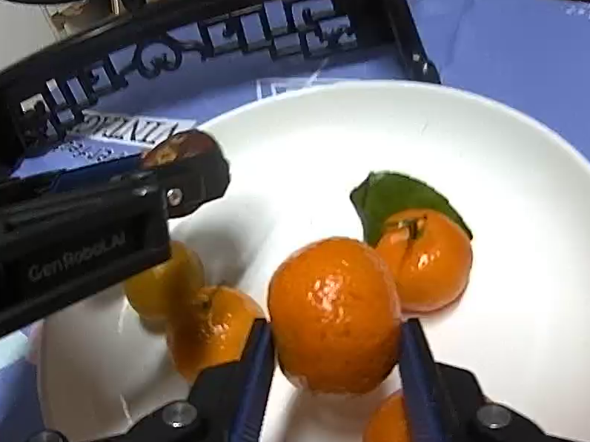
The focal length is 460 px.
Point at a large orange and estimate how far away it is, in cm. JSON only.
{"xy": [331, 299], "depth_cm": 10.7}
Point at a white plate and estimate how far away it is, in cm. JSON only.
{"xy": [554, 319], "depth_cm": 16.1}
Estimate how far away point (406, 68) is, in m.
0.299
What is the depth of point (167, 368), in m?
0.180
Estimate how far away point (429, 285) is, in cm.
16.3
